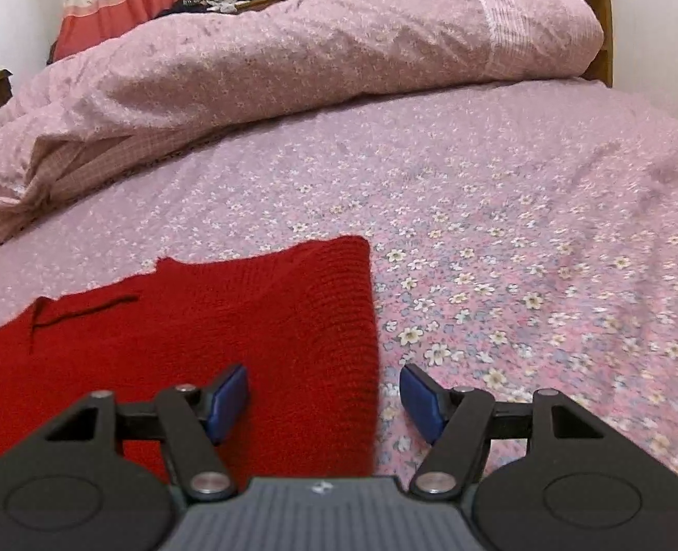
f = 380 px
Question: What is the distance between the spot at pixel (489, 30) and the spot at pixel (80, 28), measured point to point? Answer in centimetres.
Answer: 253.0 centimetres

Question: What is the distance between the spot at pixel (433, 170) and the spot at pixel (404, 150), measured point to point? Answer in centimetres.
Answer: 5.7 centimetres

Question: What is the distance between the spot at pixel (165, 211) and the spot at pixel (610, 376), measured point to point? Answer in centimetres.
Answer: 41.6 centimetres

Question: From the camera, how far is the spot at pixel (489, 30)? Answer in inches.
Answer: 19.7 inches

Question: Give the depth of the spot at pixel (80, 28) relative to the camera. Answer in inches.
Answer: 66.0 inches

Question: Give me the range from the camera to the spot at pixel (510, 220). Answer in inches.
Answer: 10.1 inches

